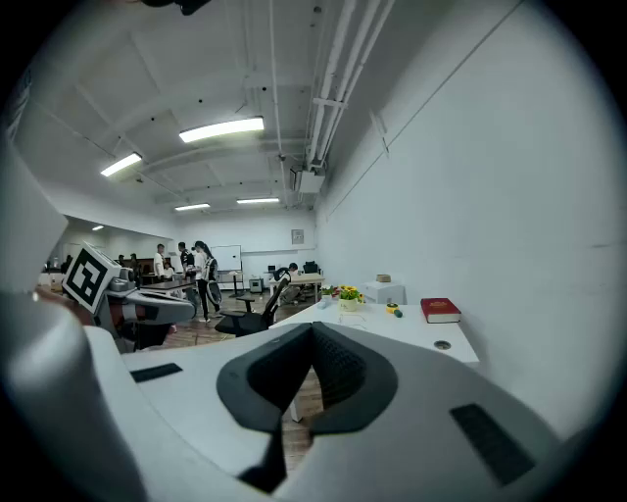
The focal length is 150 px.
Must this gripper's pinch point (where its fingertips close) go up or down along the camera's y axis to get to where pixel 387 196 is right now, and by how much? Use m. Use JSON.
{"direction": "up", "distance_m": 0.591}

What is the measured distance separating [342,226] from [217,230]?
4701 millimetres

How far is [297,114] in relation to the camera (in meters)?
2.174

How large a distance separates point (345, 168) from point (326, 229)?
1848 mm

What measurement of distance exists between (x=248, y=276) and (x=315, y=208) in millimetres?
3609

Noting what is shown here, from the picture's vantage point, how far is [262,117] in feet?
4.913

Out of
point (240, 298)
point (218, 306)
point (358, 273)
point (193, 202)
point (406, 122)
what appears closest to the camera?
point (406, 122)

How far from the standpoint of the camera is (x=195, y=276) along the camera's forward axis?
103.32 inches

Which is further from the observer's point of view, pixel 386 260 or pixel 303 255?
pixel 303 255

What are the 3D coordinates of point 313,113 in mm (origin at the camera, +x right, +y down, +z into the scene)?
(32, -2111, 1846)

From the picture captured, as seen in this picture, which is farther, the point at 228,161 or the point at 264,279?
the point at 264,279

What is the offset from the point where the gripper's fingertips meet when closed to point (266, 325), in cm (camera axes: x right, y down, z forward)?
(-46.6, 77.0, 135.2)

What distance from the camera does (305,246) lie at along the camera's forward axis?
5.694 metres

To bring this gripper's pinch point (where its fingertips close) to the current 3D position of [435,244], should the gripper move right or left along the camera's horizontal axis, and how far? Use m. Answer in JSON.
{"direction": "right", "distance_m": 0.882}

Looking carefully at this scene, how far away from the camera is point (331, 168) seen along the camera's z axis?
320.7 cm

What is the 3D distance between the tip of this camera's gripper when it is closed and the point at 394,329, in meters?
0.721

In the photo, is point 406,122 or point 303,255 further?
point 303,255

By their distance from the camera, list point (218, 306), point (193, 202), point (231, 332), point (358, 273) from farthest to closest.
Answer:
point (193, 202), point (218, 306), point (358, 273), point (231, 332)

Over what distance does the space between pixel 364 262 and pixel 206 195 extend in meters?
5.049

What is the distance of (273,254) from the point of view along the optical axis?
545.2 centimetres

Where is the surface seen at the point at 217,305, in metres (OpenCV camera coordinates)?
(-1.976, 1.200, 2.711)

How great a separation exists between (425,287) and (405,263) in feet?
0.973

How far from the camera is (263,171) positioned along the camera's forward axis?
366.3cm

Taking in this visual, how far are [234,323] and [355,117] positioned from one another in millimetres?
3191

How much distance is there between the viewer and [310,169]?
2.877m

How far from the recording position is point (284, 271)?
1.693 meters

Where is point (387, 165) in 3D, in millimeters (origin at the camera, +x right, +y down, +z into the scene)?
(791, -861, 1321)
